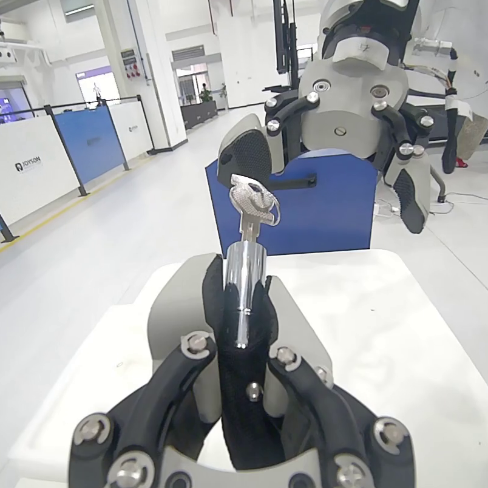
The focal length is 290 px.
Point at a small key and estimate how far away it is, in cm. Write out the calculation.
Position in the image: (255, 203)
Edge pixels: (237, 209), (276, 198)
Size in the image = sqrt((276 - 237)^2 + (209 - 198)^2) = 41 px
Real size ≈ 2.1 cm
Depth = focal length * real size / size in the image = 290 * 2.1 / 41 = 14.9 cm
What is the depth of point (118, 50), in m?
4.598
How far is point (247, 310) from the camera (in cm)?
11.6
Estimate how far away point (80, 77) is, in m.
5.584
